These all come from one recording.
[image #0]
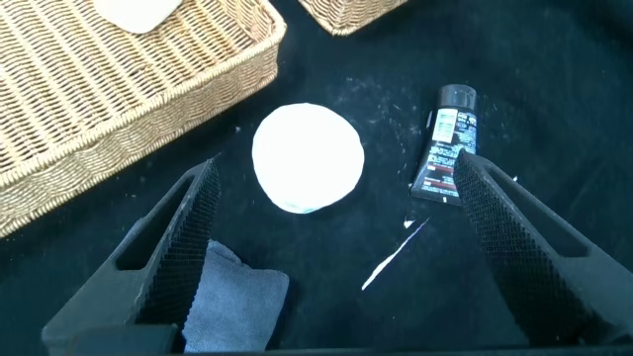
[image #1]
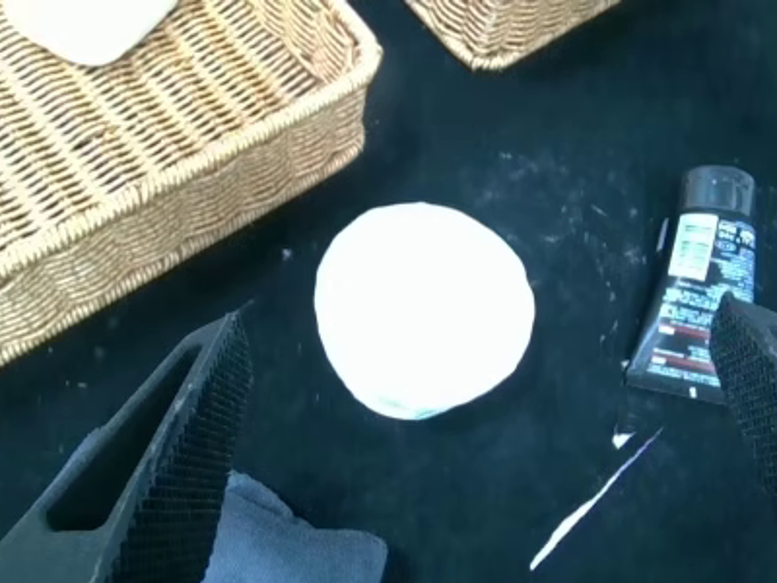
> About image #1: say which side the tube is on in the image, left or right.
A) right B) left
A
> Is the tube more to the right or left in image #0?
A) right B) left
A
